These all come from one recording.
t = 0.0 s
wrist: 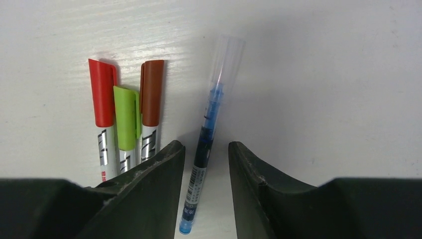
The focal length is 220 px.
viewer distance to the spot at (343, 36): 13.7 cm
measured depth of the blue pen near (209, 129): 14.3 cm
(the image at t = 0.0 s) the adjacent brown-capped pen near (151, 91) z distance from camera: 13.3 cm
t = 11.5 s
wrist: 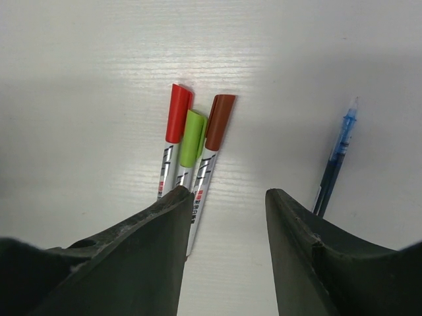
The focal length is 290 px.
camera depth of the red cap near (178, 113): 20.5 cm
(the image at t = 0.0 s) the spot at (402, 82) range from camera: 14.6 cm
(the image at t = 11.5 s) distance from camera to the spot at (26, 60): 22.5 cm
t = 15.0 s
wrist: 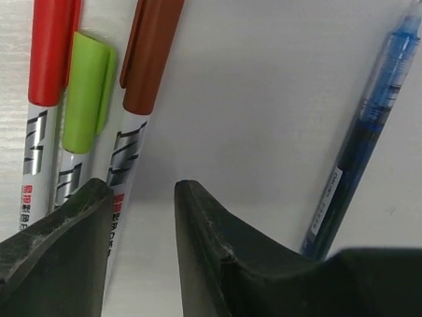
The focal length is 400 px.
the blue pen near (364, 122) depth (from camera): 15.8 cm
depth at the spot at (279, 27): 14.3 cm
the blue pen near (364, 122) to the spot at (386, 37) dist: 3.1 cm
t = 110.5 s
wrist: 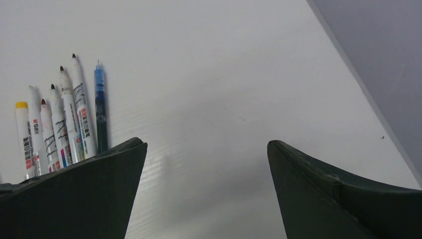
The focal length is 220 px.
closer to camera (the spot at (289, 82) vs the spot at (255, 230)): the spot at (255, 230)
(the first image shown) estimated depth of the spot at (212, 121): 14.4 cm
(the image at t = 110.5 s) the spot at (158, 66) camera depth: 24.0 cm
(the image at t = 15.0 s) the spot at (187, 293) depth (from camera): 11.8 cm
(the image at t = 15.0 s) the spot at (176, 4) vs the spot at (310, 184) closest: the spot at (176, 4)
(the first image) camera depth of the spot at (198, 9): 13.0 cm
